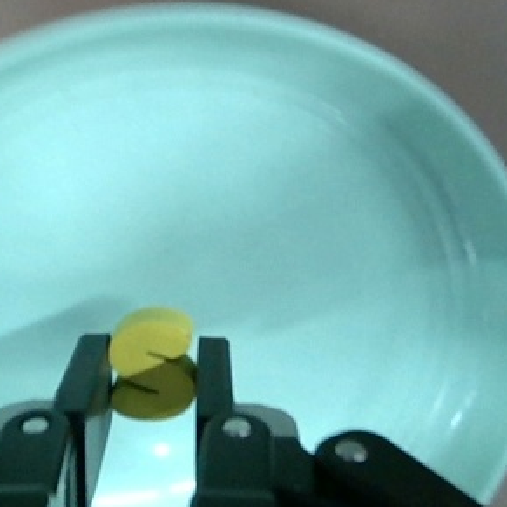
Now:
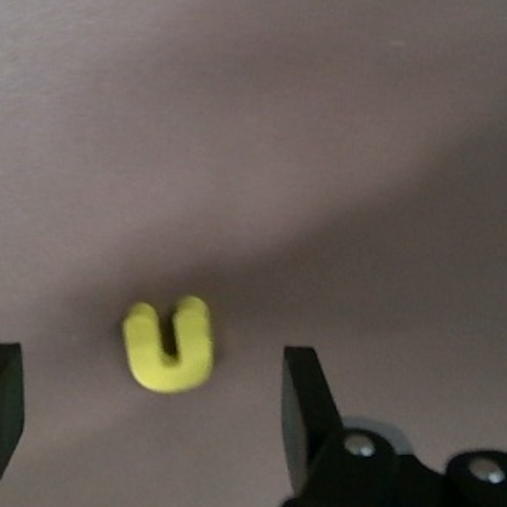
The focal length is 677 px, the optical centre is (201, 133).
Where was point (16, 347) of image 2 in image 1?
on the gripper
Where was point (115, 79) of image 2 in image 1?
out of view
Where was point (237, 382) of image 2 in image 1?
out of view
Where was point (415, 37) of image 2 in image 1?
out of view
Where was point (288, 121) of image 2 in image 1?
out of view
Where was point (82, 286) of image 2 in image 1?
out of view
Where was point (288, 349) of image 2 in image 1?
on the gripper
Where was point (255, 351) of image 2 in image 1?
out of view
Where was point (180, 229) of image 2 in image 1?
out of view
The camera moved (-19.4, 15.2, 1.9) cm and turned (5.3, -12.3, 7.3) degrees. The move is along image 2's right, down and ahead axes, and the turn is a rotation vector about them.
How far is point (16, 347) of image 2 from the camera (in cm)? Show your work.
Match in image 1: it moves with the camera, so can't triangulate
Depth by eye: about 15.3 cm
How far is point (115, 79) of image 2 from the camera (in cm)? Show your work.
Match in image 1: out of view, so can't triangulate
Depth by eye: about 18.5 cm
